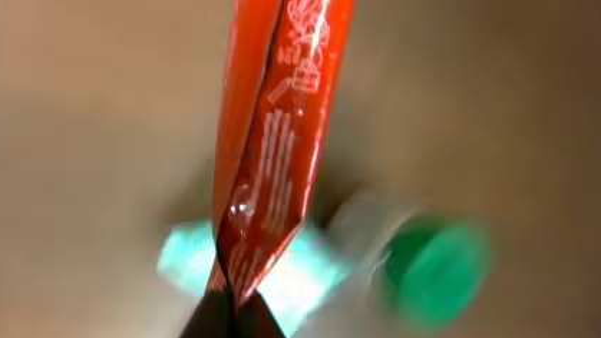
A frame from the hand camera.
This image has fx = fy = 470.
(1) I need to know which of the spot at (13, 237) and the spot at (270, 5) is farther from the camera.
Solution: The spot at (13, 237).
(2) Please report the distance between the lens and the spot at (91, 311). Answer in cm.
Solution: 27.1 centimeters.
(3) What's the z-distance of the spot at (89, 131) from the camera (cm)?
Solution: 24.3 centimeters.
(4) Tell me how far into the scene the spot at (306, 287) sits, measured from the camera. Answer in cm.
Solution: 32.6 centimeters.
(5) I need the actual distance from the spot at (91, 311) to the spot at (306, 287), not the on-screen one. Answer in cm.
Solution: 14.0 centimeters.
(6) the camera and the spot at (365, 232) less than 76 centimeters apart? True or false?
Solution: True.
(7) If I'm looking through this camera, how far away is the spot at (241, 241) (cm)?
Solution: 8.7 centimeters.
